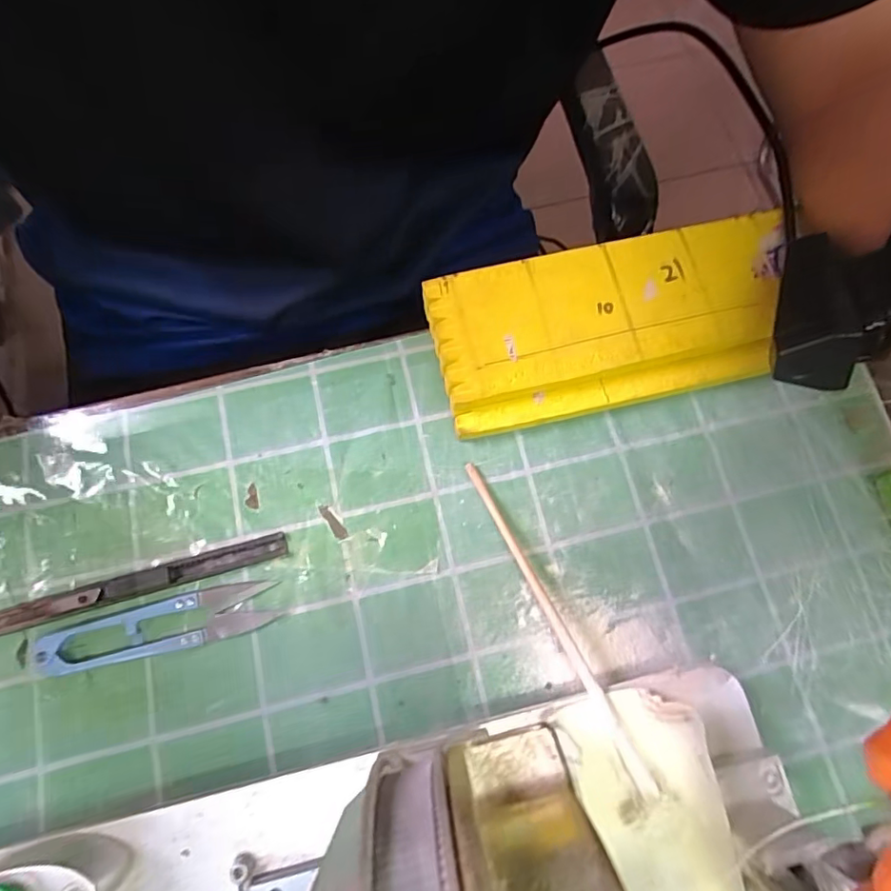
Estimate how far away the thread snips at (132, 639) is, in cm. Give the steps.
Opposite edges: (32, 667), (280, 611)
Actual span ≈ 11.4 cm
Apparent span = sqrt((280 - 32)^2 + (667 - 611)^2) = 254 px
Focal length ≈ 550 px
Distance from the camera = focal length * actual span / apparent span = 550 * 11.4 / 254 = 24.7 cm
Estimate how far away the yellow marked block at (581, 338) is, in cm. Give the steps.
Opposite edges: (438, 361), (778, 287)
Actual span ≈ 18.0 cm
Apparent span = sqrt((778 - 438)^2 + (361 - 287)^2) = 348 px
Distance from the camera = focal length * actual span / apparent span = 550 * 18.0 / 348 = 28.4 cm
